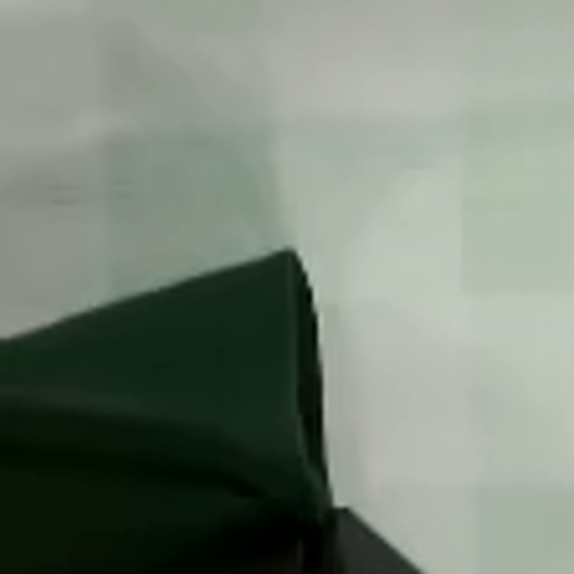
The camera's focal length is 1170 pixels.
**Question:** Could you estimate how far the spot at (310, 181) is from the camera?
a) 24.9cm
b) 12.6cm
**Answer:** a

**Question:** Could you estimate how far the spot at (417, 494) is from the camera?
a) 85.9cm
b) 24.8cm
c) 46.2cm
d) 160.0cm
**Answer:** b

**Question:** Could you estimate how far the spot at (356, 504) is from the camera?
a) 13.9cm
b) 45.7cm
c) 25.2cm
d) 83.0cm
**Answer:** c

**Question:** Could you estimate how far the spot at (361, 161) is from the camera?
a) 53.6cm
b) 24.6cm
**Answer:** b

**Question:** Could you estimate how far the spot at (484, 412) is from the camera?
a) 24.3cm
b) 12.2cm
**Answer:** a

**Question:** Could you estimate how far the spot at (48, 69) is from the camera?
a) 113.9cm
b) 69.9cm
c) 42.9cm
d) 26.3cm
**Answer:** d

